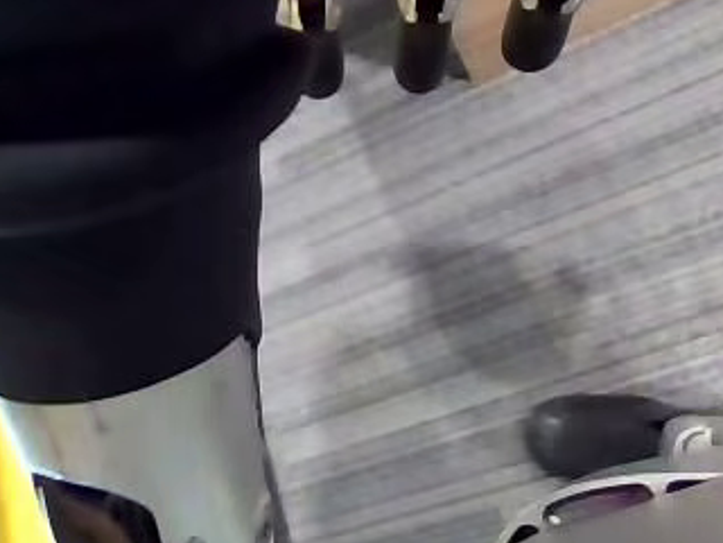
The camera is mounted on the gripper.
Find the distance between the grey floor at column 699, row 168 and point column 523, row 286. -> The distance is about 0.171 m.
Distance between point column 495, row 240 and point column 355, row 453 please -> Looks like 0.231 m.
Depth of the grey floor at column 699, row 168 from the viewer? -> Close to 0.584 m.
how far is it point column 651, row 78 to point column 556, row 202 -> My estimate is 0.132 m.
